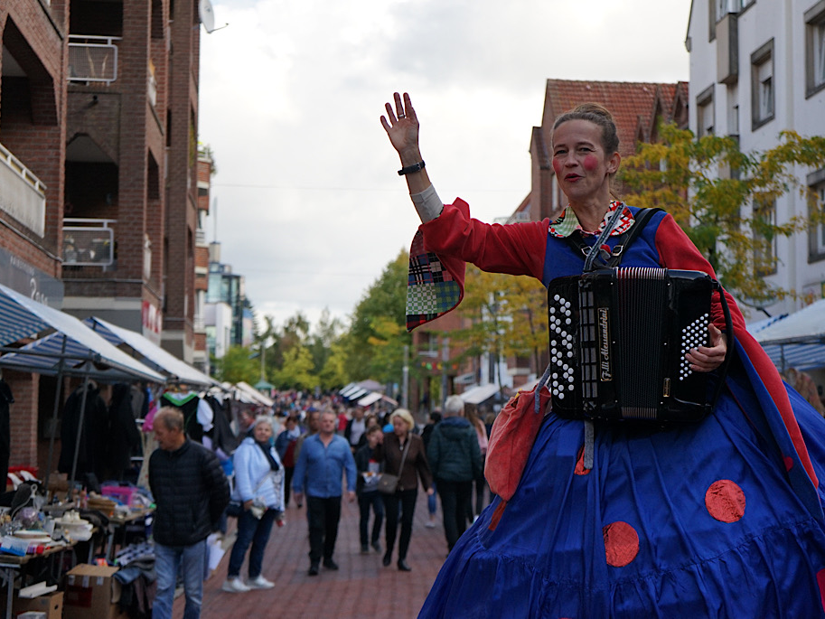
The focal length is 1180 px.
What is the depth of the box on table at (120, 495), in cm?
1304.7
